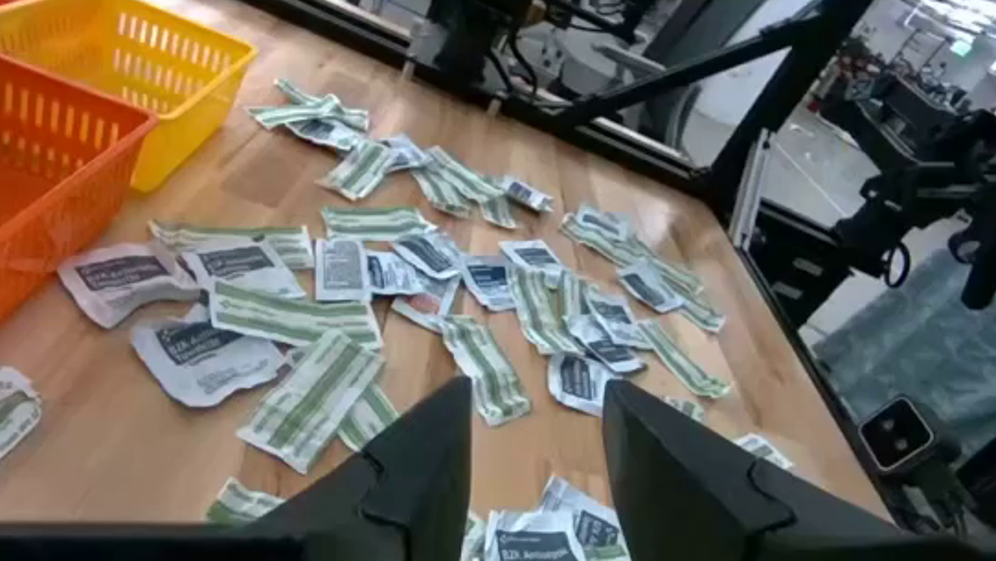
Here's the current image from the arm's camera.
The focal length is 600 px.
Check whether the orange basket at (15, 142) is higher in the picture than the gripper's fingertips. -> Yes
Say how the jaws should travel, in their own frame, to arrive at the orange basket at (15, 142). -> Left 10.2 in, up 1.3 in and forward 8.8 in
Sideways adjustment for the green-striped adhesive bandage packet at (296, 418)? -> Left 3.9 in
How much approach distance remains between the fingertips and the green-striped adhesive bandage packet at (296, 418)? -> 5.6 in
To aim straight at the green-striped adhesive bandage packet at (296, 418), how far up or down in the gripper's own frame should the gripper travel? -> Down 3.3 in
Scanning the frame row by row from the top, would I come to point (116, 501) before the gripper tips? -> No
